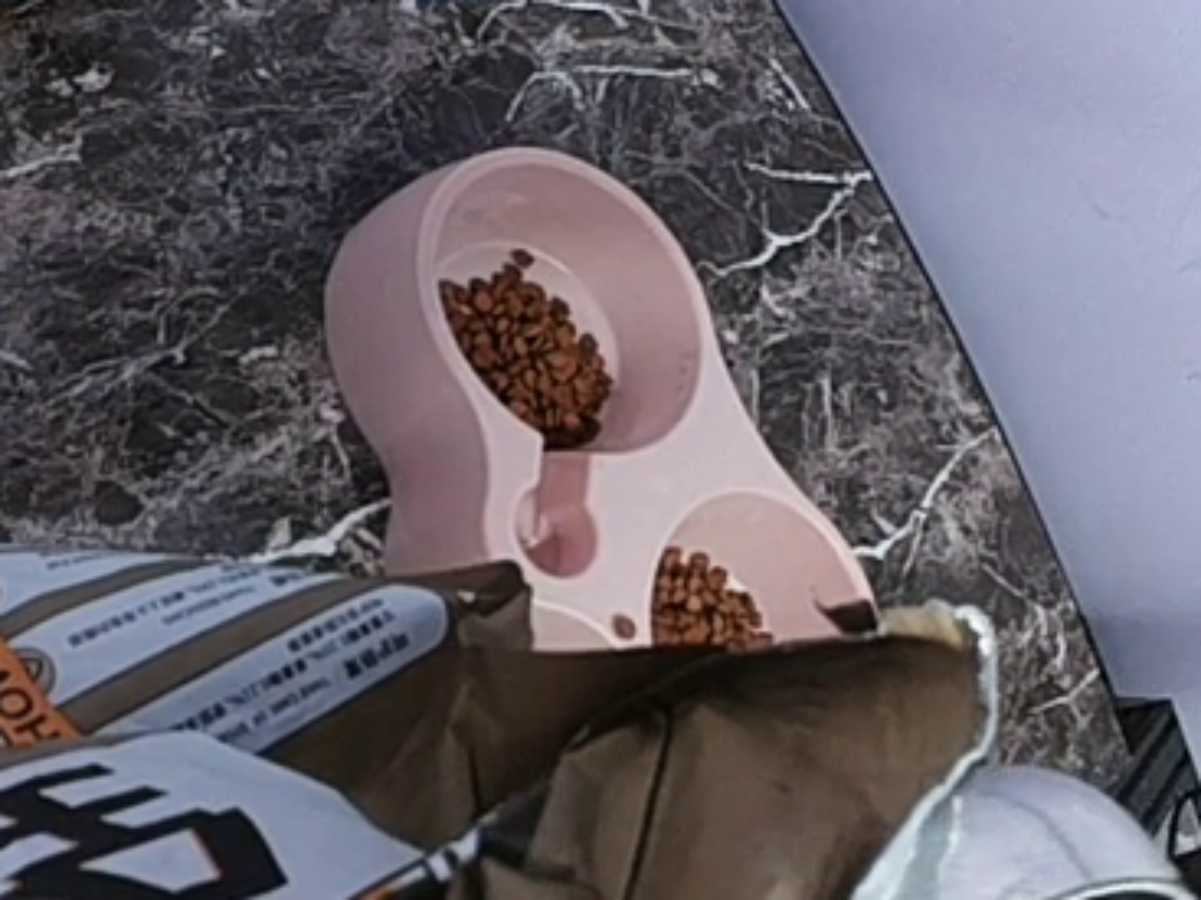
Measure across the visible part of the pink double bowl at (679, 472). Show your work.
True span ~ 18.0 cm
Edge pixels: (408, 186), (650, 614)
Apparent span = sqrt((650 - 408)**2 + (614 - 186)**2) = 492 px
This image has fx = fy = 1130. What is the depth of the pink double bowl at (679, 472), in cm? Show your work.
Distance = focal length * true span / apparent span = 1130 * 18.0 / 492 = 41.3 cm
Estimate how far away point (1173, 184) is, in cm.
57.3
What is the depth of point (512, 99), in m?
0.511
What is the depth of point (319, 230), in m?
0.435
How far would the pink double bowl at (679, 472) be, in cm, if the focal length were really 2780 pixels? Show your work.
Distance = focal length * true span / apparent span = 2780 * 18.0 / 492 = 101.7 cm
